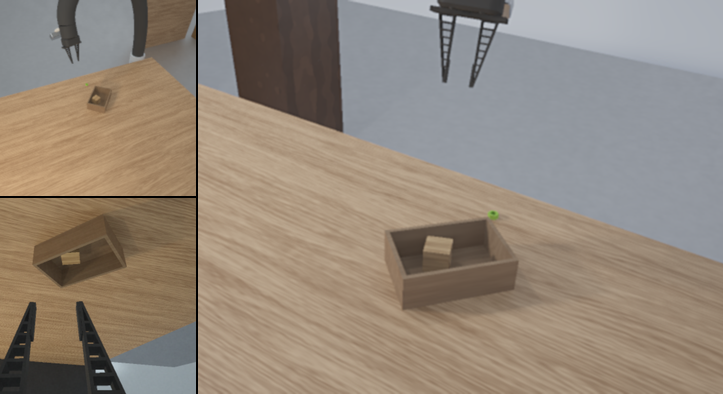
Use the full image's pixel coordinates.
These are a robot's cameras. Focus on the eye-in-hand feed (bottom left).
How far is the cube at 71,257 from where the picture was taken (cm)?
~31.7 cm
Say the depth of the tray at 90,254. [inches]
~14.2 in
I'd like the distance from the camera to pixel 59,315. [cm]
~59.0 cm
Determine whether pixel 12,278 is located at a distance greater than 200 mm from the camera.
yes
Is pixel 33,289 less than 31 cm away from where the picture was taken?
no
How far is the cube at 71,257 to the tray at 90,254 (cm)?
~5.3 cm
